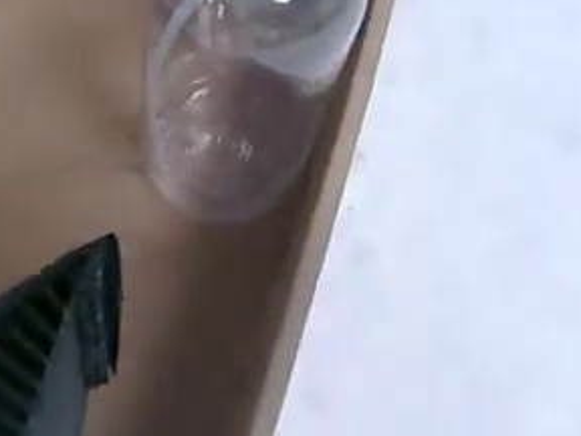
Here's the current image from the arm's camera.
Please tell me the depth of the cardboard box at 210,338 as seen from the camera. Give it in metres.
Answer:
0.229 metres
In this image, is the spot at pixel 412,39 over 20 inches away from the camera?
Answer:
nope
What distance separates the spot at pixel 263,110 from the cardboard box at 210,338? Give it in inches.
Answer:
2.6 inches
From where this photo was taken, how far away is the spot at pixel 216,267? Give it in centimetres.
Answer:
23.6 centimetres
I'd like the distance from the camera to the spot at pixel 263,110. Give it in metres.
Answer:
0.195 metres
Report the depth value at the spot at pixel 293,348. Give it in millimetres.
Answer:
177 millimetres
